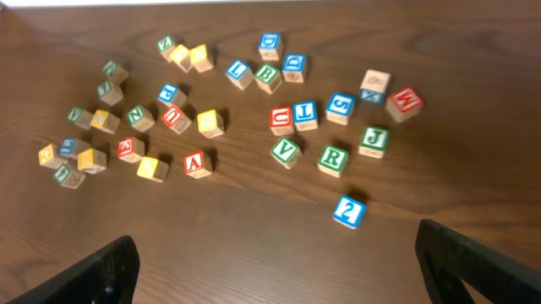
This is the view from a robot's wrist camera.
[request] From which side of the photo should a sideways-moving cover start so that the blue block at [305, 111] stays visible longer than the yellow block at [149, 163], right or left?
[reply] left
[request] Swinging the camera left or right would put the yellow block at [149, 163] closer to the centre of view. Which is it?
[reply] left
[request] Which vertical edge of the frame is the closest one to the green cube at [374, 139], left or right?
[reply] right
[request] If someone accidentally deleted half the image and the green cube at [374, 139] survived, which half went, left or right?
[reply] left
